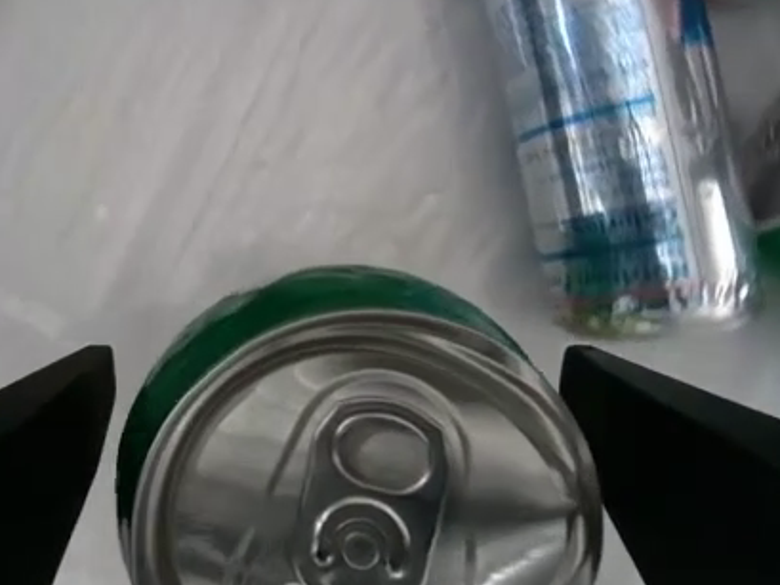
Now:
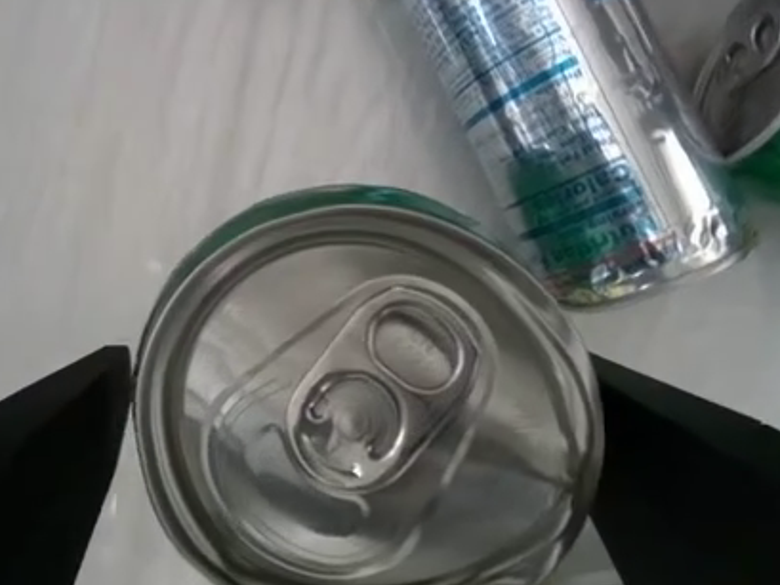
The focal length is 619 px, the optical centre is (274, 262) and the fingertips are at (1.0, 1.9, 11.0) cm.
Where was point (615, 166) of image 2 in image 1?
[662, 208]
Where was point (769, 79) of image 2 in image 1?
out of view
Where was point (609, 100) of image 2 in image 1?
[674, 143]
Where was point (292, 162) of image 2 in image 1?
[327, 138]
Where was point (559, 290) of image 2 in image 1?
[576, 316]
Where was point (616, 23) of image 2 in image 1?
[693, 73]
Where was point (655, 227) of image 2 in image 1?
[685, 273]
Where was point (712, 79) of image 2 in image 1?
[752, 148]
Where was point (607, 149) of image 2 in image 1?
[658, 190]
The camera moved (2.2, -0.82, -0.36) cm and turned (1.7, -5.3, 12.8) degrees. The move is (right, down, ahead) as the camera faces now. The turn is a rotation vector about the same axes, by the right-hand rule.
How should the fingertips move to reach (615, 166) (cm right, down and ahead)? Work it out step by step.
Same point in image 1: (662, 208)
Lens distortion: small
Corrected for the turn = (662, 208) rotated by (-1.7, 5.3, -12.8) degrees = (723, 127)
Parallax in x = 723 − 615 = 108 px
Pixels from centre = 723 − 274 = 449 px
Depth = (focal length × move right − pixels from centre × move ahead) / parallax = (619 × 2.2 − 449 × (-0.36)) / 108 = (1361.8 − (-161.64)) / 108 = 1523.44 / 108 = 14.1 cm
Right of the camera = (x − centre x) × depth / focal length = (615 − 274) × 14.1 / 619 = 7.8 cm
Down from the camera = (y − centre y) × depth / focal length = (166 − 262) × 14.1 / 619 = -2.2 cm
Offset = (right, down, depth) − fingertips = (7.8, -2.2, 14.1) − (1.0, 1.9, 11.0) = (6.8, -4.1, 3.1) cm
Would closing now pinch that exact spot? no
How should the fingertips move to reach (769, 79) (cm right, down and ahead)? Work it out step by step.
Same point in image 1: out of view, so can't triangulate
Depth ≈ 14.7 cm
Right of the camera ≈ 11.9 cm
Down from the camera ≈ -4.4 cm
Offset = (right, down, depth) − fingertips = (11.9, -4.4, 14.7) − (1.0, 1.9, 11.0) = (10.9, -6.3, 3.7) cm
Would closing now pinch that exact spot? no
